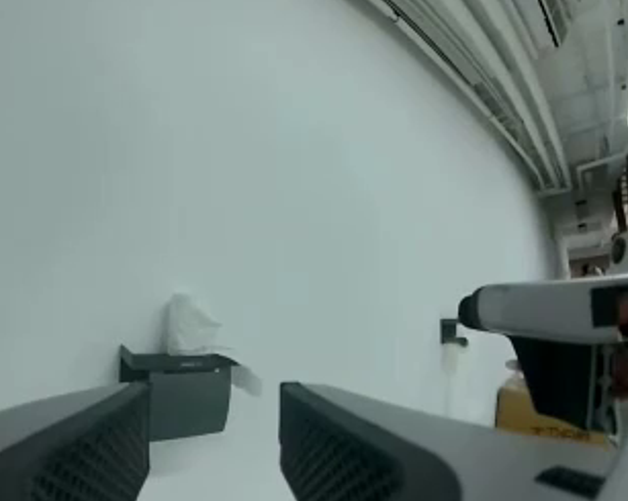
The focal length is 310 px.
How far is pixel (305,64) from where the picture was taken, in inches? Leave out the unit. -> 33.3
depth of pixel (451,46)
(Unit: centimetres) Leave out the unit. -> 161.4
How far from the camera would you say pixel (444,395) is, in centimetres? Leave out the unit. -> 118.5
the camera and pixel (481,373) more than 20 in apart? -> yes
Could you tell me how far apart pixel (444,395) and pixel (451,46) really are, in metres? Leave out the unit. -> 1.771
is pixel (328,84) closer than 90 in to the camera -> yes
